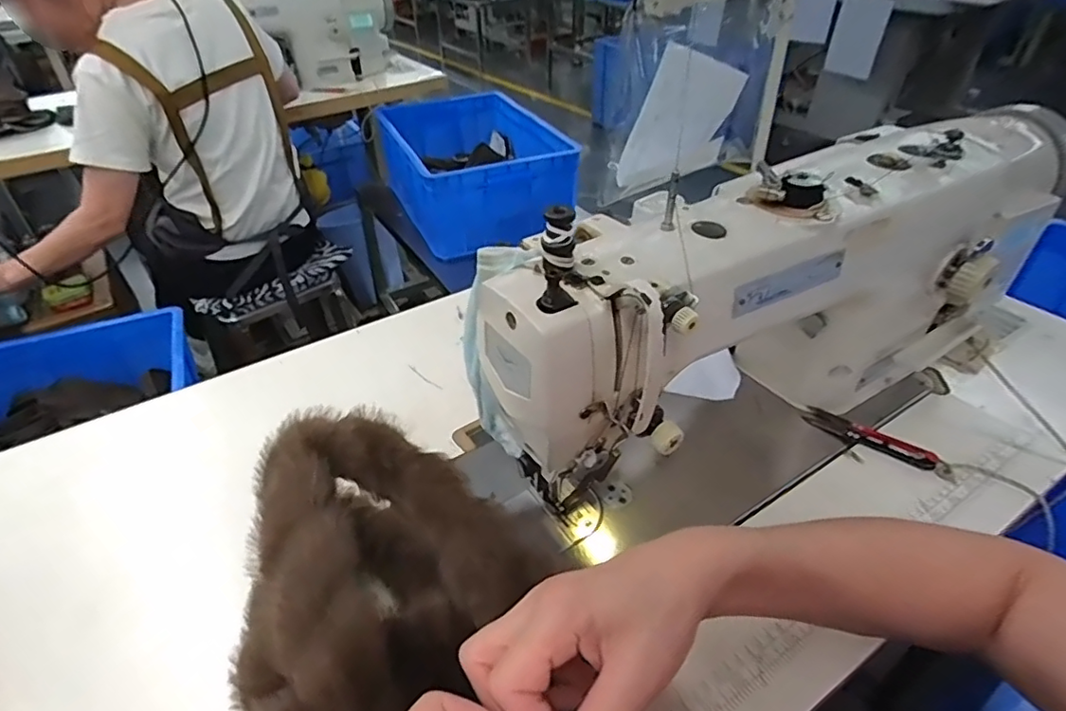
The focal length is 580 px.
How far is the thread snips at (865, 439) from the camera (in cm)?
51.6
